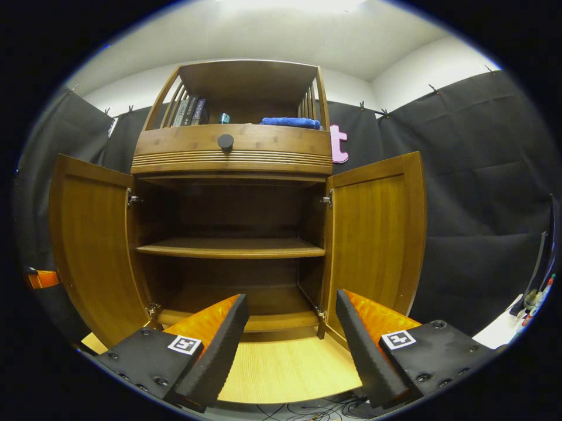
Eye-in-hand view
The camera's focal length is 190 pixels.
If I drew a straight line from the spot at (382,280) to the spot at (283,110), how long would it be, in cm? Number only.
101.6
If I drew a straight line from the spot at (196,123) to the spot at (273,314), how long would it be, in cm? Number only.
88.7
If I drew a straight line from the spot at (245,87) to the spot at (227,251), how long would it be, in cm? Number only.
83.8
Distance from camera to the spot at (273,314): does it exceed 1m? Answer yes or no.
No.
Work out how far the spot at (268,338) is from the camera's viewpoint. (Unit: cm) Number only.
52.3
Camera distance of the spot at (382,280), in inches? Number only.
11.7
